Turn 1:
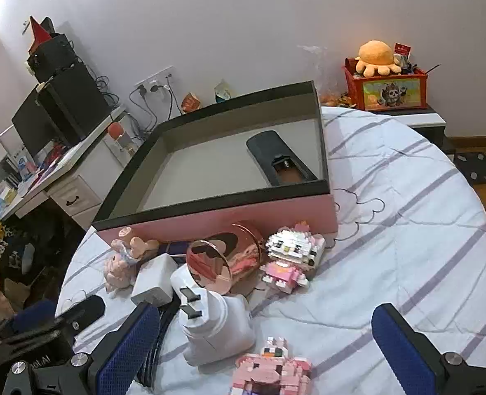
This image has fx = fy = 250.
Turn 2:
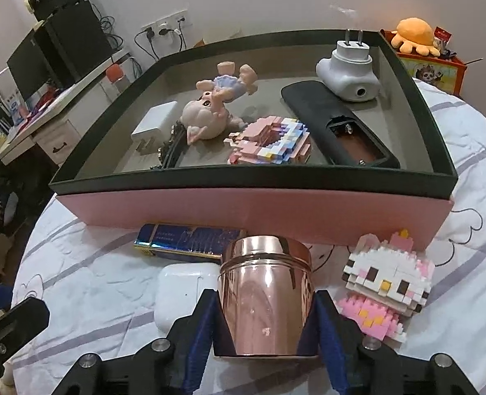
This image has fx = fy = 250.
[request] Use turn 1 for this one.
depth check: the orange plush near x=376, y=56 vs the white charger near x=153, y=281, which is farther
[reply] The orange plush.
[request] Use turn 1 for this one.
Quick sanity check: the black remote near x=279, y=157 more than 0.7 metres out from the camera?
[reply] No.
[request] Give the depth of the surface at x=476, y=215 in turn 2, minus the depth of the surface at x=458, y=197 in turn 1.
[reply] -0.066 metres.
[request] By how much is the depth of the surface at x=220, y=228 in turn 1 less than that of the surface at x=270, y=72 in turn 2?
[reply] 0.050 metres.
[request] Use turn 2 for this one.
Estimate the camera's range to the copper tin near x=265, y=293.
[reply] Approximately 0.093 metres.
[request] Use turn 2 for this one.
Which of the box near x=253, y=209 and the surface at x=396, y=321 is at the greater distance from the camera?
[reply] The box near x=253, y=209.
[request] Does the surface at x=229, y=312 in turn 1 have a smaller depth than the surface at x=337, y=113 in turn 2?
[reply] Yes.
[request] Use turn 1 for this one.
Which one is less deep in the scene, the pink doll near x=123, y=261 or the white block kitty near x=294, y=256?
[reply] The white block kitty.
